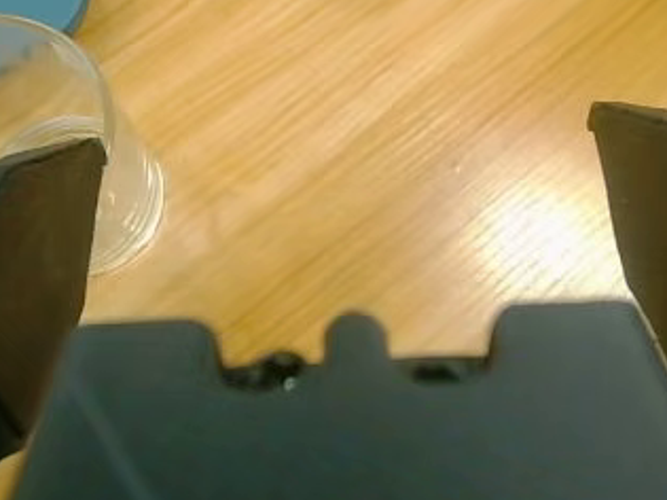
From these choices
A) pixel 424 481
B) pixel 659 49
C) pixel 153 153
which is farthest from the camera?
pixel 659 49

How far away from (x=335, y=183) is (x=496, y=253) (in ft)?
0.240

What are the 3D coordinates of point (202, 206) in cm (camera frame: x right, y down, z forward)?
(-5.4, -1.8, 25.8)

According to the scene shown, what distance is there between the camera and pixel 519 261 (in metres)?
0.262

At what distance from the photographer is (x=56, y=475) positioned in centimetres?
4.9

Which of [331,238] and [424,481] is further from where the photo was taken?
[331,238]

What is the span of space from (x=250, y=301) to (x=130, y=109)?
96 millimetres

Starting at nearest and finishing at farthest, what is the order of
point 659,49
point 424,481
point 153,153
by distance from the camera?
1. point 424,481
2. point 153,153
3. point 659,49

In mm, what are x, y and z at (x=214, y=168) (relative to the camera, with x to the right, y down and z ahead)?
(-49, -34, 260)

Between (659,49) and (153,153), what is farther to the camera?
(659,49)

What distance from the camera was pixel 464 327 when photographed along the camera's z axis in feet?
0.844

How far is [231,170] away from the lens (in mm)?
260

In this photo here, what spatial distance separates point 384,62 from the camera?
0.890 feet

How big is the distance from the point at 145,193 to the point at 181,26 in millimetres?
86

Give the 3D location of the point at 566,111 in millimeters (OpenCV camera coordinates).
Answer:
(103, -61, 273)

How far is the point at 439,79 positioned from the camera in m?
0.272

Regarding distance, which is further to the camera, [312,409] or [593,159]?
[593,159]

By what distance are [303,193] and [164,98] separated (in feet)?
0.238

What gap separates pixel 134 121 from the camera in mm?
260

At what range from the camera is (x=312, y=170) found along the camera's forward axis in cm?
26.3

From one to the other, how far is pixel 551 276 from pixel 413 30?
123 millimetres

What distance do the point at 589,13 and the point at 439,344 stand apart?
0.167 m

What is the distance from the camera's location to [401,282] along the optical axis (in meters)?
0.258
